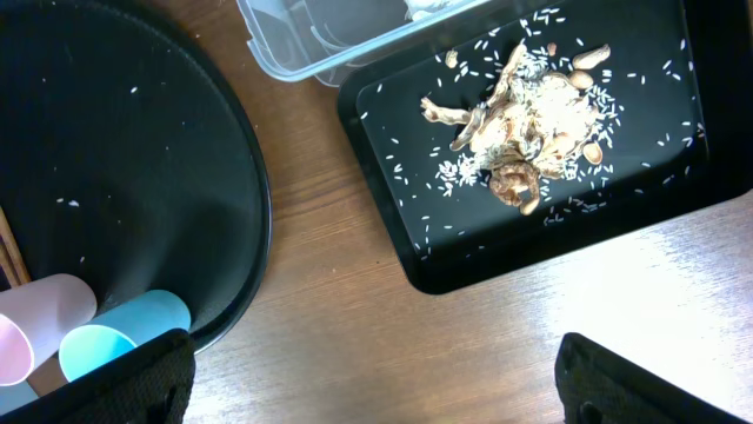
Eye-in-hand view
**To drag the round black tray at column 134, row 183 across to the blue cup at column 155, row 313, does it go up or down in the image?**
down

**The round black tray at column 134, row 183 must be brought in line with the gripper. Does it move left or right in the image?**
right

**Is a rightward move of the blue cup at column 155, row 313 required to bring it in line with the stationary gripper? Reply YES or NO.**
YES

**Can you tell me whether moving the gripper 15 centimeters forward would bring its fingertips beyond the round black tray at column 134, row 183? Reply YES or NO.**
NO

